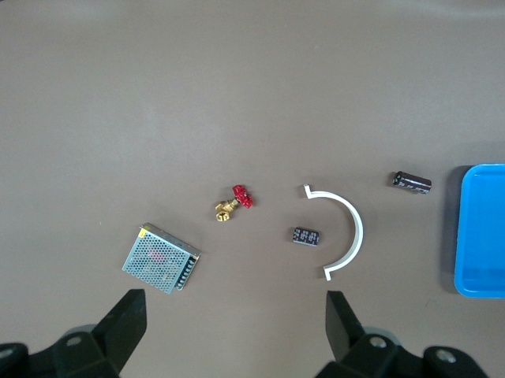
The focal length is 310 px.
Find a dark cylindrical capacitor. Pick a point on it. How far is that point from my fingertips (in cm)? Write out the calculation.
Where the fingertips would meet: pixel (235, 307), depth ≈ 16.4 cm
Dark cylindrical capacitor: pixel (409, 182), depth ≈ 57.7 cm
Ahead = object depth − fingertip depth = 57.7 − 16.4 = 41.3 cm
Right of the fingertips ≈ 30.4 cm
Down from the fingertips ≈ -8.1 cm
Total distance = √(ahead² + right² + down²) = √(41.3² + 30.4² + (-8.1)²) = 51.9 cm
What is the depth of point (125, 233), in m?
0.640
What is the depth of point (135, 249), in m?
0.608
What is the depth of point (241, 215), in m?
0.626
